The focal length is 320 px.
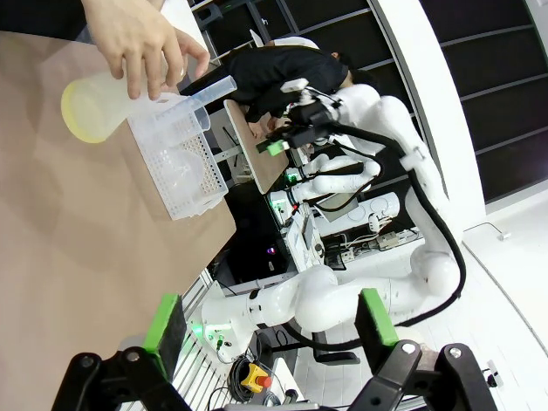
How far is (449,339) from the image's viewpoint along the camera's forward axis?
2575mm

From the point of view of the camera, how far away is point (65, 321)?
0.345 metres

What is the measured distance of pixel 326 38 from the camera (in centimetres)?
443.3

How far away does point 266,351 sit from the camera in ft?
8.969

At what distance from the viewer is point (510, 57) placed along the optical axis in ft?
11.408

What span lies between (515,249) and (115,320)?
14.092 feet

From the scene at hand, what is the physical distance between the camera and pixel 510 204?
407.8 centimetres

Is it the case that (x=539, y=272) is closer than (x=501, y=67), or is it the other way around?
(x=539, y=272)

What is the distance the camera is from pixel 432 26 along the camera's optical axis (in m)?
3.668

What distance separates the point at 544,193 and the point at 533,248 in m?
1.612

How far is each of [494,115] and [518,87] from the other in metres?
0.696

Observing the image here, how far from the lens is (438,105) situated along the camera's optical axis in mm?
4028

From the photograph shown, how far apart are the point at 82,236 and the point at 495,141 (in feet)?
17.142

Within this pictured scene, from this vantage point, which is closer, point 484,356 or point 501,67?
point 484,356

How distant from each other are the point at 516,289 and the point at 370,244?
250.8 cm

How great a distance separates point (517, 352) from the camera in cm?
192.7

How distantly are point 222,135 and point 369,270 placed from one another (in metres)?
2.873

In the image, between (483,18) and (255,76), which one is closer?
(255,76)

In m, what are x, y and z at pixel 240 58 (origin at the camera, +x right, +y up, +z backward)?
(-0.206, 0.906, -1.804)

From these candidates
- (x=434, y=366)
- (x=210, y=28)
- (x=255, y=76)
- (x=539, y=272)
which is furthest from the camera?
(x=210, y=28)

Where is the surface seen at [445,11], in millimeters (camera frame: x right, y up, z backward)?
(2526, 2867, -3543)

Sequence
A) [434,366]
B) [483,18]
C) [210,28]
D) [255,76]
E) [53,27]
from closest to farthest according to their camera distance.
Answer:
[434,366]
[53,27]
[255,76]
[483,18]
[210,28]

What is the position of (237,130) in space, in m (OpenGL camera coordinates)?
(-0.212, 0.440, -1.811)
